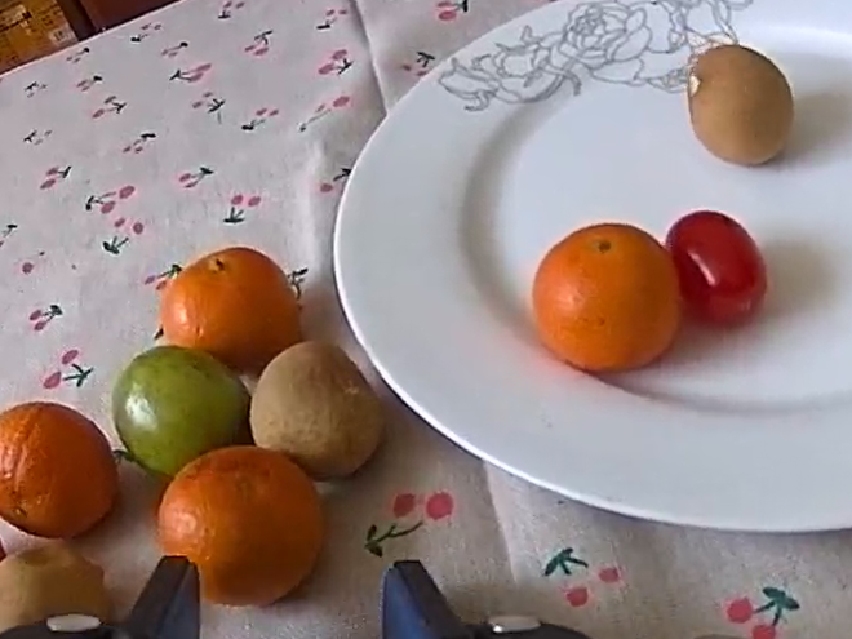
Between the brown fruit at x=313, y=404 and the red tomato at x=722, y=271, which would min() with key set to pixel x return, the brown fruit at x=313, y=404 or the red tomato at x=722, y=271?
The brown fruit

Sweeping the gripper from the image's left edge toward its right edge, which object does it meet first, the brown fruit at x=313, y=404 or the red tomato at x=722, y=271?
The brown fruit

